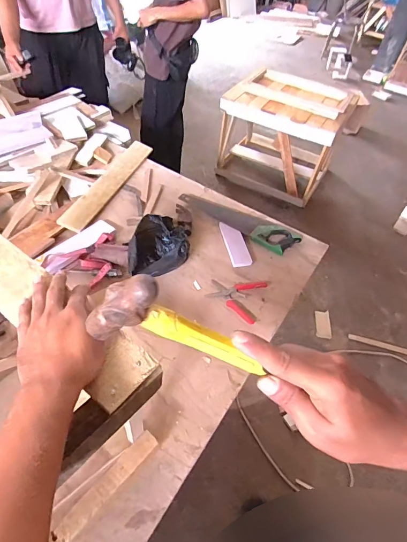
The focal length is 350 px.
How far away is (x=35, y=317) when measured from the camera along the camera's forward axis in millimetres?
418

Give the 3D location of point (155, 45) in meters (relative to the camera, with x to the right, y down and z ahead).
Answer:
(-0.246, -1.156, 1.781)

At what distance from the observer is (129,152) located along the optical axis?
147.0 centimetres

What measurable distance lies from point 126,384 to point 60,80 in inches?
87.95

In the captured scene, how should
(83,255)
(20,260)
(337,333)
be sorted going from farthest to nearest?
(337,333) → (83,255) → (20,260)

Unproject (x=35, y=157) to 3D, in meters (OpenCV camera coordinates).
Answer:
(-0.654, -0.441, 1.355)

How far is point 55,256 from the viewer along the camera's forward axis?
1.037m

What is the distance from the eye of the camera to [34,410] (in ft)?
1.049

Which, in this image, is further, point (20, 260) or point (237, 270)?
point (237, 270)

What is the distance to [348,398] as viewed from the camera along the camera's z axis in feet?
0.911

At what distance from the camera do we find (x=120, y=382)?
39.9 centimetres

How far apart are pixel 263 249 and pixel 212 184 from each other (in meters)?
1.723

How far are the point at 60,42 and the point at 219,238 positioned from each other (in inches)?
65.35

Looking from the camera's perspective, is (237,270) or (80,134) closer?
(237,270)

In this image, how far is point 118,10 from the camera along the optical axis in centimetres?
218.1

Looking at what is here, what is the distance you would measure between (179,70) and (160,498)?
6.489 ft

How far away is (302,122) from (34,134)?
156.5cm

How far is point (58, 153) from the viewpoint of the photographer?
1374 mm

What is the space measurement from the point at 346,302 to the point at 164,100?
1.631 m

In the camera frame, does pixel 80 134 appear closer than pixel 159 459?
No

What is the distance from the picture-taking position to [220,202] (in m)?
1.311

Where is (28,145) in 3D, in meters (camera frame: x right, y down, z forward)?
(-0.677, -0.488, 1.346)

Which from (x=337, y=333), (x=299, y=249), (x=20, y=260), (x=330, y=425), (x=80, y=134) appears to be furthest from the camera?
(x=337, y=333)
